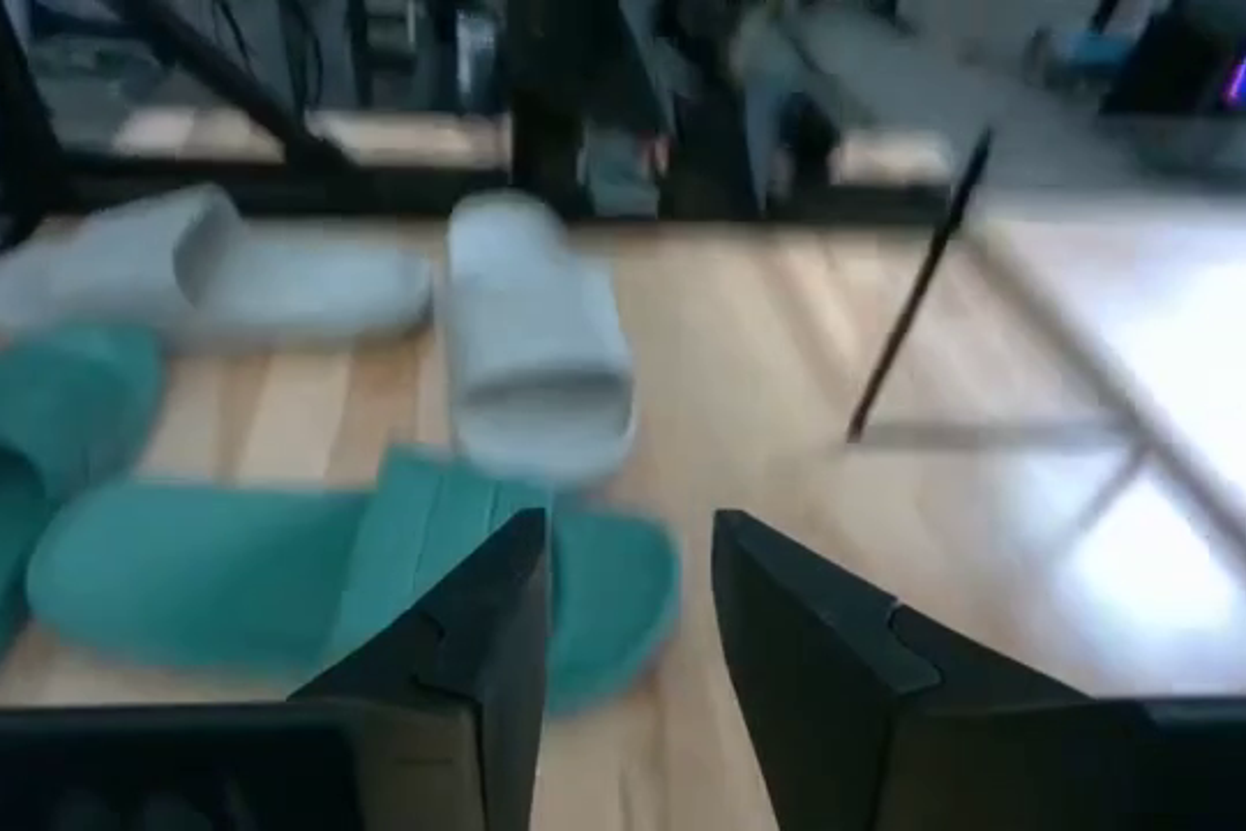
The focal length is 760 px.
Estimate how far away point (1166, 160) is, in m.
2.822
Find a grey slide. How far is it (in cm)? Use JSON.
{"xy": [162, 264], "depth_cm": 40.7}
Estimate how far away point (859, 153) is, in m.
0.715
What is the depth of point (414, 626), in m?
0.069
